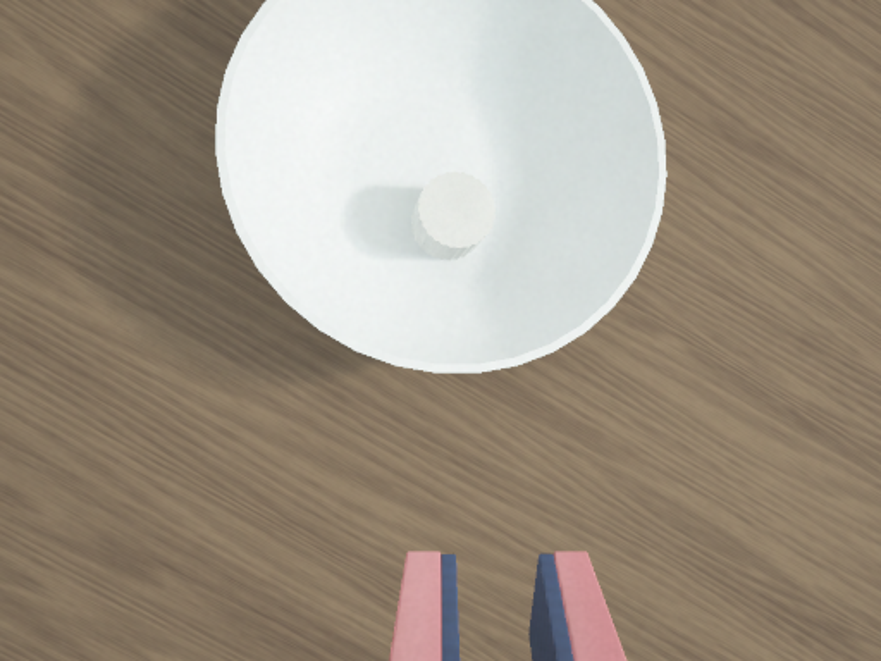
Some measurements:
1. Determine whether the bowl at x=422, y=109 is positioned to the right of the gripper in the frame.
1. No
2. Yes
1
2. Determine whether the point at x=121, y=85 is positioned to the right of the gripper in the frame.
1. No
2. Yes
1
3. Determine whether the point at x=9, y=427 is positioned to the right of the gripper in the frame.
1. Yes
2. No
2
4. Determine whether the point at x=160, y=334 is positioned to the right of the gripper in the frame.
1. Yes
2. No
2
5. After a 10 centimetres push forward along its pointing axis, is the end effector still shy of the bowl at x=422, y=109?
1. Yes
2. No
1
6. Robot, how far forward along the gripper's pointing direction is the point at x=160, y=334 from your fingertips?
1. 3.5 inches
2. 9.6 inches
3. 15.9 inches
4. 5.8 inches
4
